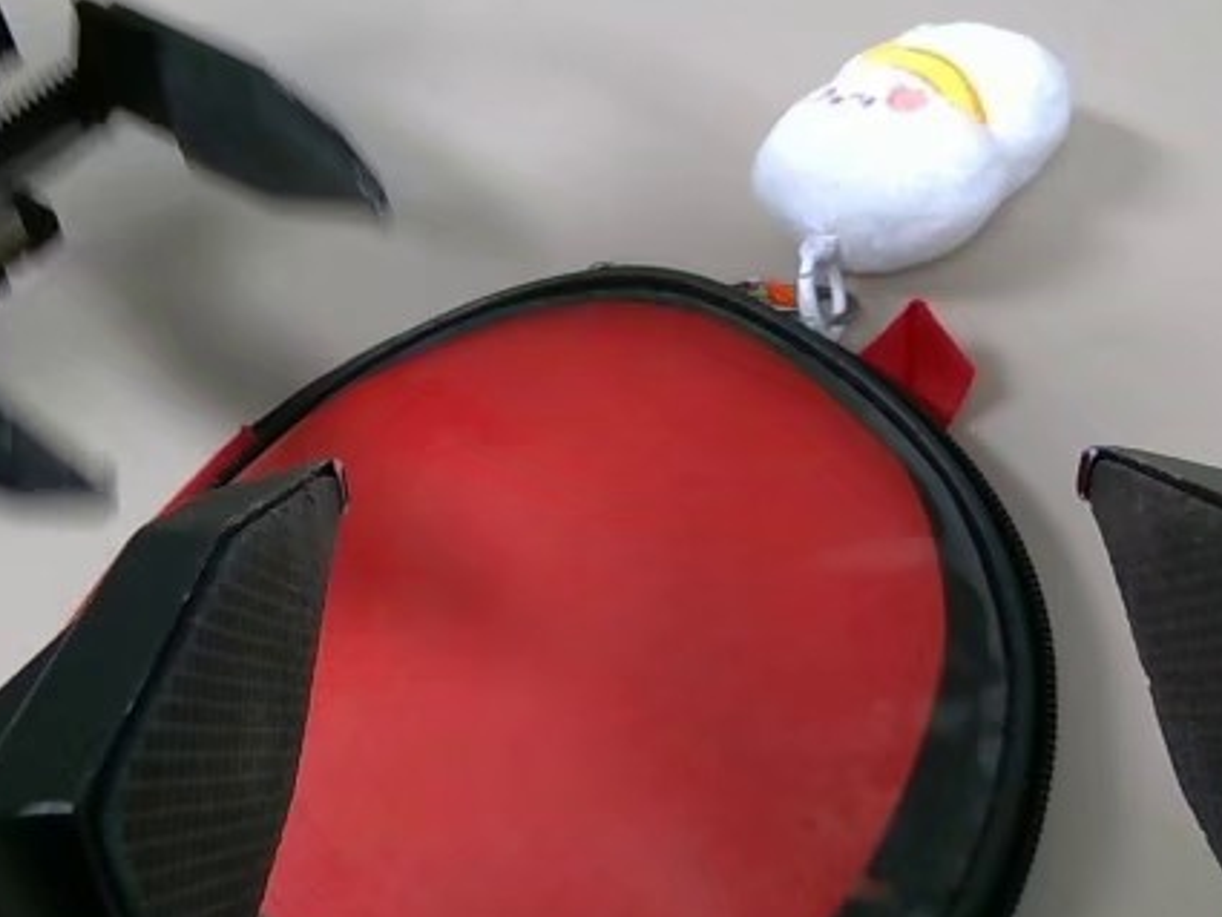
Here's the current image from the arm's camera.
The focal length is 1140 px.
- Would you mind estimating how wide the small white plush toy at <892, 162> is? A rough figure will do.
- roughly 5 cm
